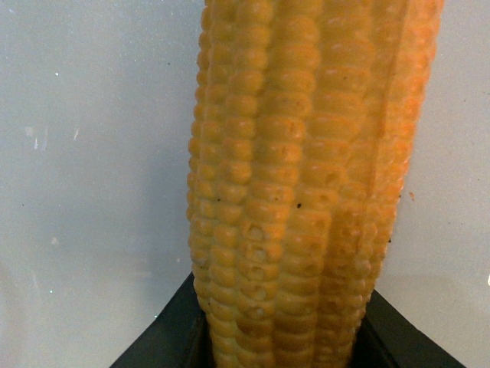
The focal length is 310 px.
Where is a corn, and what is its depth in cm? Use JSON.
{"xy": [310, 91], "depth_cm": 5.4}
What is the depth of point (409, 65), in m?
0.055
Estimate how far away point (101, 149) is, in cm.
10.9
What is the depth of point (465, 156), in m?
0.100
